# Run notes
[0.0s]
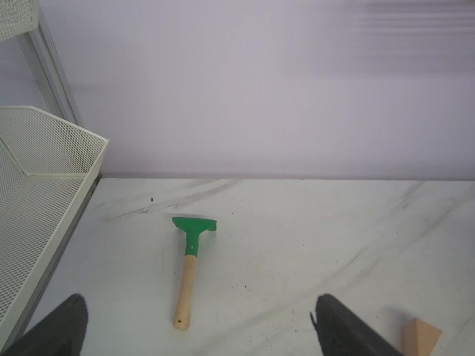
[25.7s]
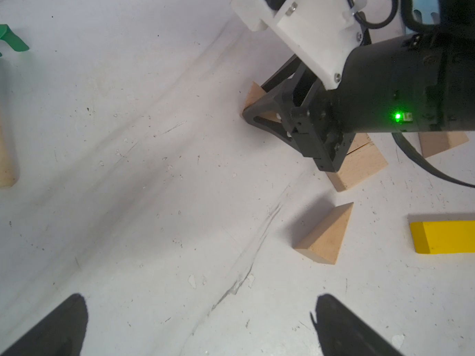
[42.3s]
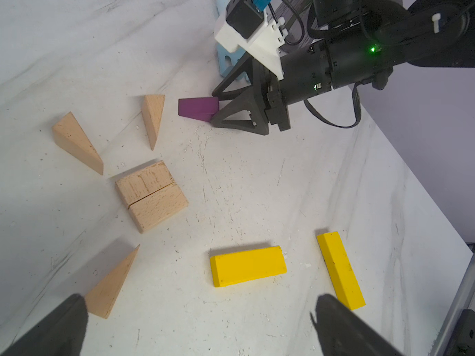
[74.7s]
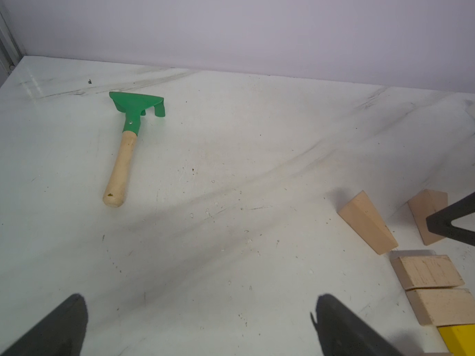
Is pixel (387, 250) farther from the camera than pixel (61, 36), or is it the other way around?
pixel (61, 36)
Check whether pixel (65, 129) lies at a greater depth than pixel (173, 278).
Yes.
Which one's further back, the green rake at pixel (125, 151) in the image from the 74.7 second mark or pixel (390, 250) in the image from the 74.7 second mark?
pixel (390, 250) in the image from the 74.7 second mark
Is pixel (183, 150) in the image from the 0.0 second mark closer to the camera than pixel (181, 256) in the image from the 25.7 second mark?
No.
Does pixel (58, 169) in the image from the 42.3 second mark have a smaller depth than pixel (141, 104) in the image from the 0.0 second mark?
Yes.
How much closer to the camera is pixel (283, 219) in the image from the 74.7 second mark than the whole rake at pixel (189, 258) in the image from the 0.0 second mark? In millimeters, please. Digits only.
45
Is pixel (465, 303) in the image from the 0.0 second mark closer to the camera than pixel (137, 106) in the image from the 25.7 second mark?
No.
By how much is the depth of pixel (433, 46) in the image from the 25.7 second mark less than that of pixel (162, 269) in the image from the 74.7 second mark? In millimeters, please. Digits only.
76
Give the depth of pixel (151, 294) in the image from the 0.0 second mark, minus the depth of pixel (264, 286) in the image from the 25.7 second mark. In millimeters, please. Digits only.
94
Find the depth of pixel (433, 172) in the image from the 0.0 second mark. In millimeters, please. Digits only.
579
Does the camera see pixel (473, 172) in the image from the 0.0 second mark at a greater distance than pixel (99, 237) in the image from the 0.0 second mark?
Yes.
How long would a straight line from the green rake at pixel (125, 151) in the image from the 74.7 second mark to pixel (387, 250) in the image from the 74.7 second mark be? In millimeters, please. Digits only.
312
